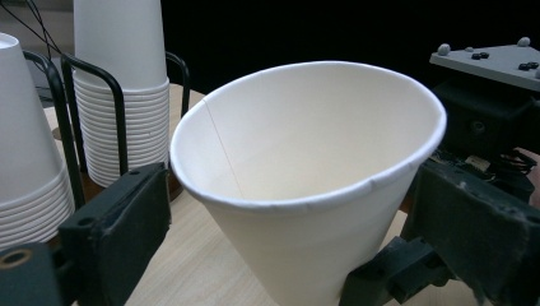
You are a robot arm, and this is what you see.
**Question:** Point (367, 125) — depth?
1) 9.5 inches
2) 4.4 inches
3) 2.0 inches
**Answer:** 2)

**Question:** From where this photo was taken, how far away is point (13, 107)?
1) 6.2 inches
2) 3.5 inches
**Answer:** 1)

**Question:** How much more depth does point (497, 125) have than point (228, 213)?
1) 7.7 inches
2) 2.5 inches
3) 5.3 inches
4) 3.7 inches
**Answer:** 2)

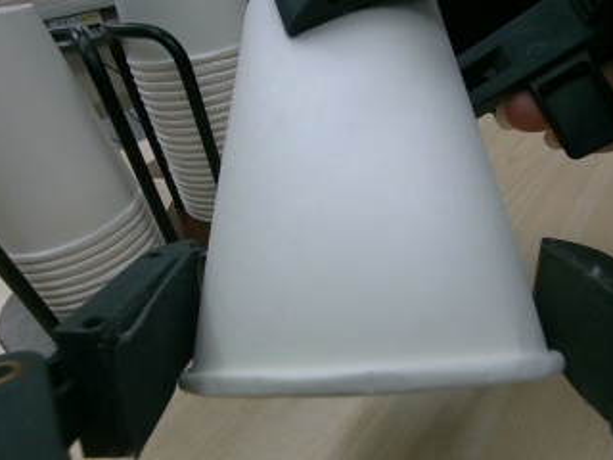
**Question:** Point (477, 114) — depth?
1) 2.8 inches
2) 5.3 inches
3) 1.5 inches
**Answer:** 2)

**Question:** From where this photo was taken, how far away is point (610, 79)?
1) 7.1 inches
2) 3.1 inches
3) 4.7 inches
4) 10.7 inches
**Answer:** 3)

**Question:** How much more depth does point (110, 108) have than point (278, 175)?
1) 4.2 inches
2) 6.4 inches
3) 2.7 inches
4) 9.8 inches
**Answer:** 1)

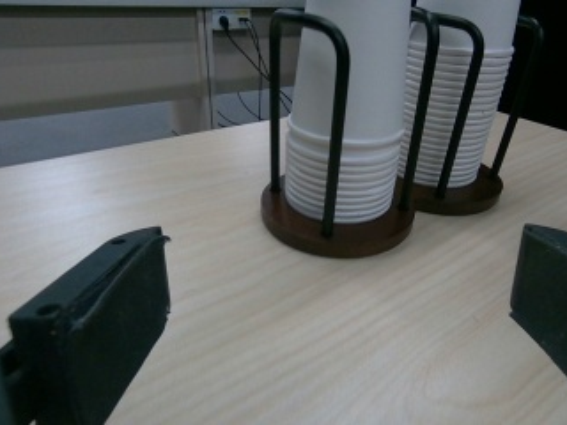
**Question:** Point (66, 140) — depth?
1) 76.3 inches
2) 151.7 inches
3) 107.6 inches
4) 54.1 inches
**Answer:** 1)

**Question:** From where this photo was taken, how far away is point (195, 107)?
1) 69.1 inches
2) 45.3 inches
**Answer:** 1)

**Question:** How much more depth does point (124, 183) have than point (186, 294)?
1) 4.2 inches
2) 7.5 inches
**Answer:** 1)

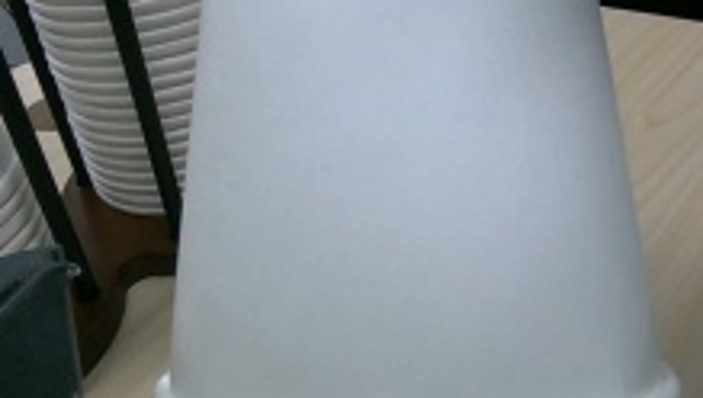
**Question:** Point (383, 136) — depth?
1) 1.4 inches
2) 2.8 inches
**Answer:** 2)

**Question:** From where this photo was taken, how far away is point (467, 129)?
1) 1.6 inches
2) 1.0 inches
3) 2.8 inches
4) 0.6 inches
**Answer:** 3)

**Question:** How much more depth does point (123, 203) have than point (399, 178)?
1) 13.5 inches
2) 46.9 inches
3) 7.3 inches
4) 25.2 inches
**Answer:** 3)

